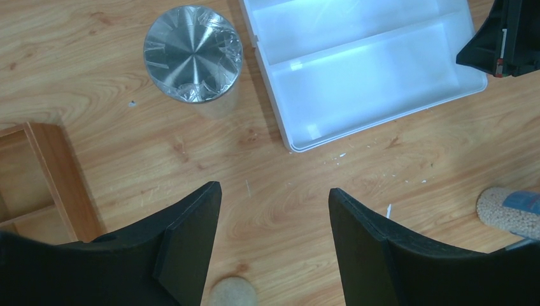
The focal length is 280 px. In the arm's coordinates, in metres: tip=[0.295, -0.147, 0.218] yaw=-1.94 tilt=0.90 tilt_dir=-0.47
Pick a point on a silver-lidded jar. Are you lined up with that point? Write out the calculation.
Silver-lidded jar: at (193, 53)
Where the gripper would land if lowered vertically: (255, 172)
Gap right in the image ≈ -0.052 m
Gap up in the image ≈ 0.090 m
Image right, in the arm's axes = (cos(yaw), sin(yaw)) = (cos(-1.94), sin(-1.94)) = (-0.361, -0.933)
Image up, in the arm's axes = (-sin(yaw), cos(yaw)) = (0.933, -0.361)
Move = gap right × image right + gap up × image up = -0.052 × (-0.361, -0.933) + 0.090 × (0.933, -0.361) = (0.103, 0.016) m
Goal = tip + move = (0.295, -0.147) + (0.103, 0.016) = (0.398, -0.131) m
Distance to move = √(0.103² + 0.016²) = 0.104 m
Lined up (within 0.02 m)? 0.104 ≥ 0.02, so no
